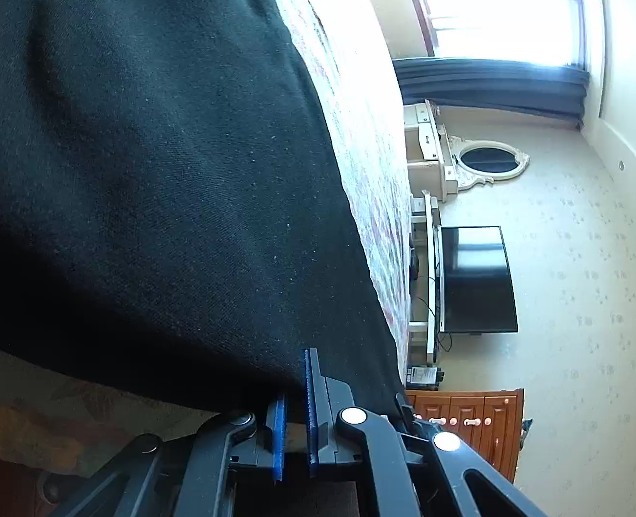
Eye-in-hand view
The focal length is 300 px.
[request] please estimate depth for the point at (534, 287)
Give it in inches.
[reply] 74.7
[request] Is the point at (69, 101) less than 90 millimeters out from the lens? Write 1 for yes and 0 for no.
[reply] 1
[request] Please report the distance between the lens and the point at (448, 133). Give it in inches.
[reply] 117.2
